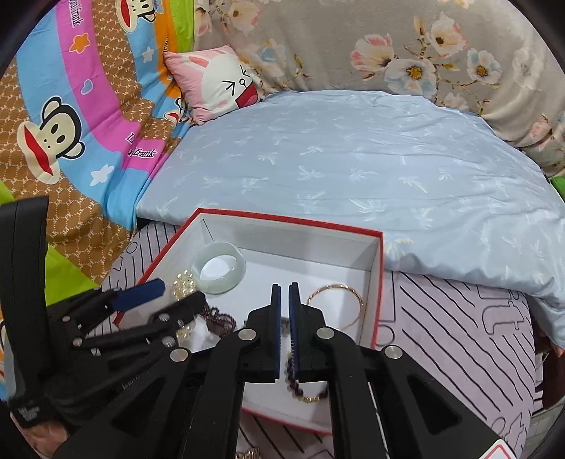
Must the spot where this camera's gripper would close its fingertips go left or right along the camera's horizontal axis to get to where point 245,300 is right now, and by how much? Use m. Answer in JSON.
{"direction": "left", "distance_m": 0.045}

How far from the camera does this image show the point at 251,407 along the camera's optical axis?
0.154 metres

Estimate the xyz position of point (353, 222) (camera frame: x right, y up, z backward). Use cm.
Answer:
(8.6, 1.8, -26.0)

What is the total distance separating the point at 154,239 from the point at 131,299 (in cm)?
21.8

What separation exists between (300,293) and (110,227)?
41.8cm

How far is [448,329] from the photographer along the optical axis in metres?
0.172

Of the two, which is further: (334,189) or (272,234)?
(334,189)

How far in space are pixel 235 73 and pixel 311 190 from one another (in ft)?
2.441

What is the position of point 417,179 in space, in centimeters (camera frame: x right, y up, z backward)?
(22.8, 9.9, -31.2)

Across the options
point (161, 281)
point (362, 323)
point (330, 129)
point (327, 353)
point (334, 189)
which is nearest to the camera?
point (327, 353)

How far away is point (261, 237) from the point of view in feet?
0.877

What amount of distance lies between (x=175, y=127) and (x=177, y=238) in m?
0.511

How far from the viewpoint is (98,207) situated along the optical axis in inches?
12.89

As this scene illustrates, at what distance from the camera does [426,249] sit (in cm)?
21.4

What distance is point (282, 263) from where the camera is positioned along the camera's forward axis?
0.271 metres

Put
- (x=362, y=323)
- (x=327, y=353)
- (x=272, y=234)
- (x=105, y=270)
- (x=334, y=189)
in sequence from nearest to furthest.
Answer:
(x=327, y=353) < (x=362, y=323) < (x=272, y=234) < (x=334, y=189) < (x=105, y=270)

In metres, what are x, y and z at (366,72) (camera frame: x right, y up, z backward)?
(0.331, 0.666, -0.650)

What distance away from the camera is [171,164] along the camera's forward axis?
46.2 cm

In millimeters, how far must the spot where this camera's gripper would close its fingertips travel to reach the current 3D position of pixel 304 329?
48

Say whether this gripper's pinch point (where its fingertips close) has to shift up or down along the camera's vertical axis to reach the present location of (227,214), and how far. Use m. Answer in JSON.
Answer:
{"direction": "up", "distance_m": 0.065}

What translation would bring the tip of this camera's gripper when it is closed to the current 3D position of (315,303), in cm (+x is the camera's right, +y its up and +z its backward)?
(3.3, -3.5, -9.8)

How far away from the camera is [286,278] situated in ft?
0.838

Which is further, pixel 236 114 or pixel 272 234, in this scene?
pixel 236 114

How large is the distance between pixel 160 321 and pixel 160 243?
258 mm

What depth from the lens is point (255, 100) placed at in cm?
84.2

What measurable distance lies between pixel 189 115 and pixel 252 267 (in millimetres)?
720

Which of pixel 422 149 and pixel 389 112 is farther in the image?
pixel 389 112
